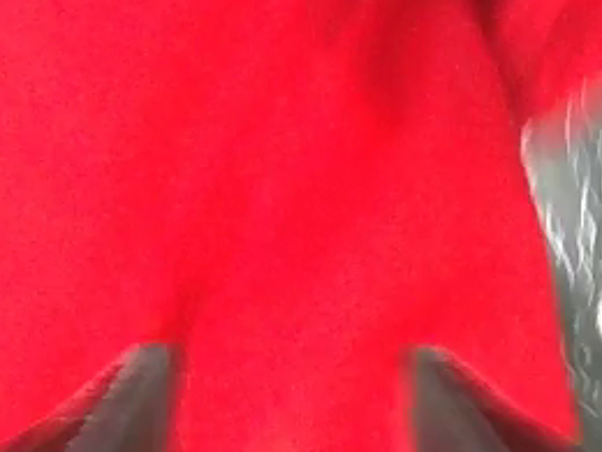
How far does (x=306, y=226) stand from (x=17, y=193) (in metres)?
0.095

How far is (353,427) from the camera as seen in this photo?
0.287 m

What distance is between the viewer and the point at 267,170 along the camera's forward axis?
27.5 centimetres

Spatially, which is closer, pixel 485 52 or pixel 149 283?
pixel 485 52

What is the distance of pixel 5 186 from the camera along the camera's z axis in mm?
292

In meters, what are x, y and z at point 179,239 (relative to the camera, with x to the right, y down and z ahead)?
(-0.039, 0.004, 0.289)

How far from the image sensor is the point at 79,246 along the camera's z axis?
0.968 ft

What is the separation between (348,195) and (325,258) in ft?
0.069

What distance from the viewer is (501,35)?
26.7cm

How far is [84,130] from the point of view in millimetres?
285

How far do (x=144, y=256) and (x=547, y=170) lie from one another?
0.130m

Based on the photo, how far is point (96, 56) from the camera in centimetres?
27.9

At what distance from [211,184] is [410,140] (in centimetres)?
6.3

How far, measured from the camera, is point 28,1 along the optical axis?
0.278 meters

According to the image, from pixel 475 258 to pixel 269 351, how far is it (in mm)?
70

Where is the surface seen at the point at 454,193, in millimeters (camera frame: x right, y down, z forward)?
(46, -10, 274)

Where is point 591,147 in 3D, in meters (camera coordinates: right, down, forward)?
(0.088, -0.024, 0.276)

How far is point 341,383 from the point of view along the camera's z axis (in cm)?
28.6

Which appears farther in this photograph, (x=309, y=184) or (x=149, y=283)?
(x=149, y=283)
